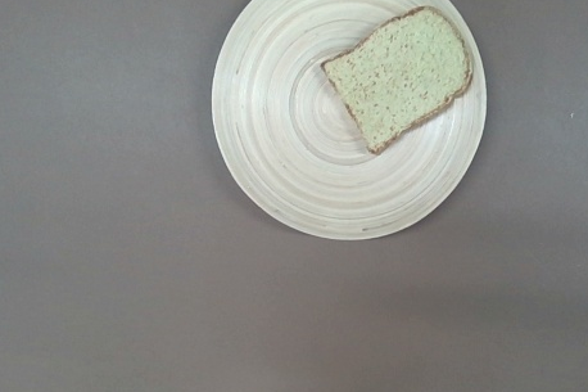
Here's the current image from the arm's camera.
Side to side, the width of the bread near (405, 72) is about 14.0 cm.
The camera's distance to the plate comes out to 58.5 cm.
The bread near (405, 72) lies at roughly 53.9 cm from the camera.
